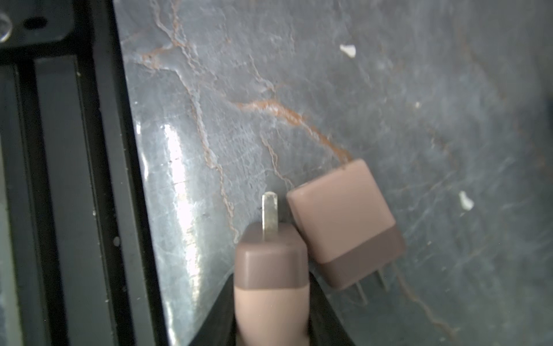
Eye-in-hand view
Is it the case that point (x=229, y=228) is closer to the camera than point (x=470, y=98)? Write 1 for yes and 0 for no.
1
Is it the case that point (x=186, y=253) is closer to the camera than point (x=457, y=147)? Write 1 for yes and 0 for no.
1
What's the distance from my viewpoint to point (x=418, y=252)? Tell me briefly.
Estimated at 11.6 cm.
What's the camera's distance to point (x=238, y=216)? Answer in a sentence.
I'd estimate 10.8 cm.
